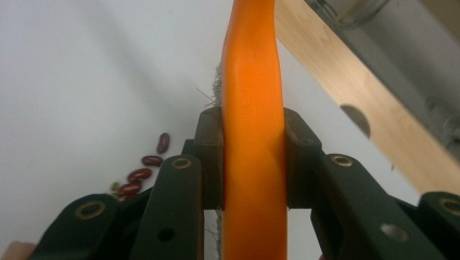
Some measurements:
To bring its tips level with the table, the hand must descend 7 cm.
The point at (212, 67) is 0 cm above the table.
